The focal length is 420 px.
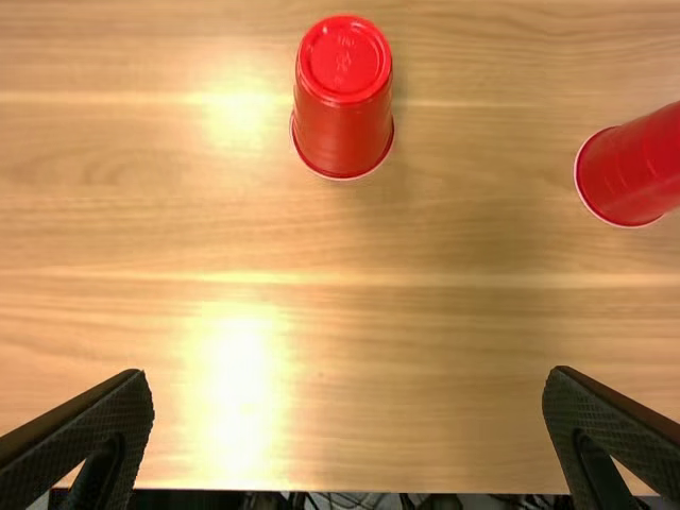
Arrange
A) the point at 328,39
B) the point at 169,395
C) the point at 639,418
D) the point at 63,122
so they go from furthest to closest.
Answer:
the point at 63,122 > the point at 169,395 > the point at 328,39 > the point at 639,418

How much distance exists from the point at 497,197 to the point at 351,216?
0.440 ft

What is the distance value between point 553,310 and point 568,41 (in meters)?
0.256

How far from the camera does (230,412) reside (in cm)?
35.1

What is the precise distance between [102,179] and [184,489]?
10.98 inches

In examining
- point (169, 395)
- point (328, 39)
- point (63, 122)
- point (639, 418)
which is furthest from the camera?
point (63, 122)

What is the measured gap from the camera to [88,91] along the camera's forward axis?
1.240 feet

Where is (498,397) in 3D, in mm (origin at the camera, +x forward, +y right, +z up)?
(357, 134, -125)

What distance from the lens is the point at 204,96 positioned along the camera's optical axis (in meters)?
0.380

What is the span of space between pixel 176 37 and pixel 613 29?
41.6cm

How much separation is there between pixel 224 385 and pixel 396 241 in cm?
19.3

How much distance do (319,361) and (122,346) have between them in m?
0.170

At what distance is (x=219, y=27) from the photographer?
387mm

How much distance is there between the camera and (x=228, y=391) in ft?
1.159

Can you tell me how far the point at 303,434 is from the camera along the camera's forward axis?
0.351 meters

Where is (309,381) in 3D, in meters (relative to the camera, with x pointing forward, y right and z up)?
(0.355, -0.029, -0.110)

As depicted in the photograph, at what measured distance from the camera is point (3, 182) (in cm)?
36.8

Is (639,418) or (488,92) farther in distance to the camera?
(488,92)

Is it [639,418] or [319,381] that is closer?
[639,418]

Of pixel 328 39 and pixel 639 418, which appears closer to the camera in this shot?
pixel 639 418

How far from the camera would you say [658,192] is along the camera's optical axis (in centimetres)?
31.6

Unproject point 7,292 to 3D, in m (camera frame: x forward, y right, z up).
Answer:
(0.358, -0.292, -0.035)

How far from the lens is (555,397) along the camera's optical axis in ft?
0.257
